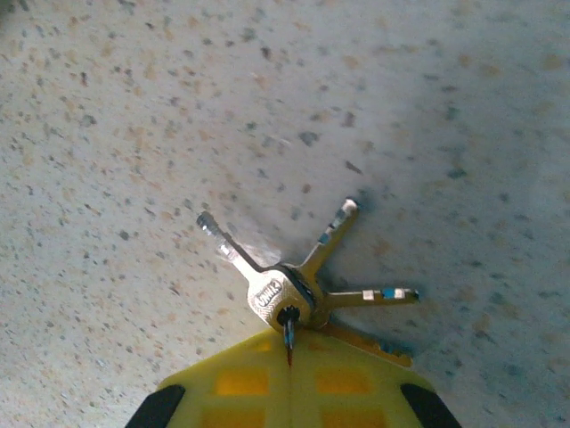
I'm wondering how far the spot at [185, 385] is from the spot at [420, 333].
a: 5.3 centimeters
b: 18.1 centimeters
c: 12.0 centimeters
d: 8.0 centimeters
a
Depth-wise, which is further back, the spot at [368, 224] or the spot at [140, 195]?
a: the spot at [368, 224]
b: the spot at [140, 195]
b
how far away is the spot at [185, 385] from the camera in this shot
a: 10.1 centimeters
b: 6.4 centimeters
b
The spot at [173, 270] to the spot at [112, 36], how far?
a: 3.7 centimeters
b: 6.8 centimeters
b
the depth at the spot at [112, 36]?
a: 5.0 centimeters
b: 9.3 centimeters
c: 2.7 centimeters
b
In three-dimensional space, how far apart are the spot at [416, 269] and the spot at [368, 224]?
1.5 centimeters
